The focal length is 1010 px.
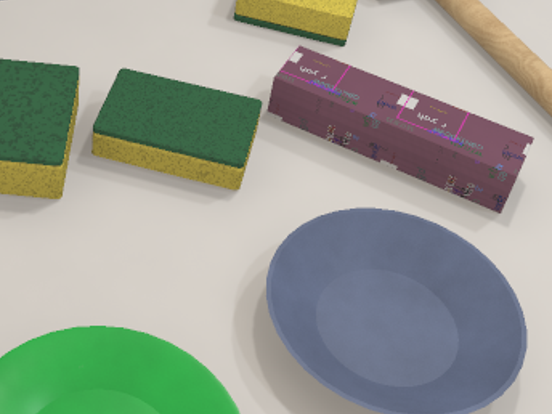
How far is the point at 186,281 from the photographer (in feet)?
2.087

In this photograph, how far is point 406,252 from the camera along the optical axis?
66.8 cm

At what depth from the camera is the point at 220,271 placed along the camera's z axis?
646 millimetres

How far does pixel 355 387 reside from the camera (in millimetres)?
589

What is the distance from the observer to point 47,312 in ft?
1.975

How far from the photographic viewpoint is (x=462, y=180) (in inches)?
28.21

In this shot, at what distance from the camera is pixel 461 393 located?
596 millimetres

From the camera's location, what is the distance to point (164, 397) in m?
0.569

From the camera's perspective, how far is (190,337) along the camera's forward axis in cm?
60.8
